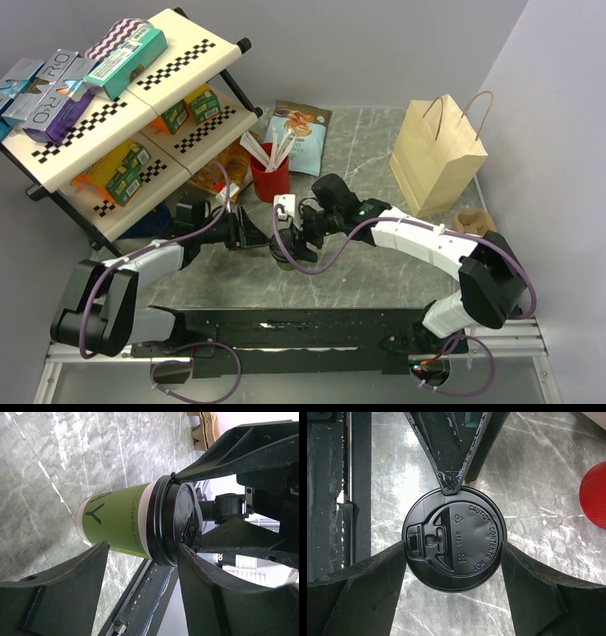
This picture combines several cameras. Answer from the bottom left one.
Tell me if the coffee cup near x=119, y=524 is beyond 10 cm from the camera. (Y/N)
Y
